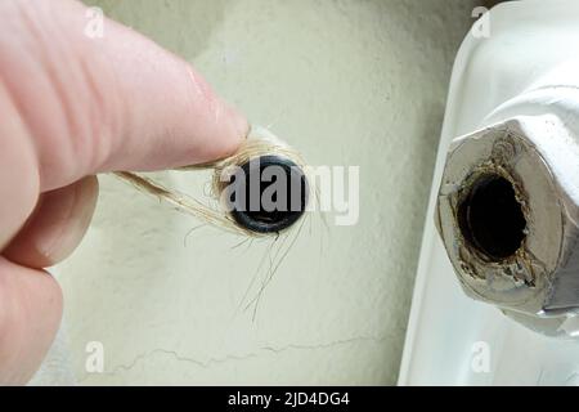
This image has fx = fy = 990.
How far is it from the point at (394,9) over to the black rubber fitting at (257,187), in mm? 99mm
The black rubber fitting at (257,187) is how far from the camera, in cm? 23.2cm
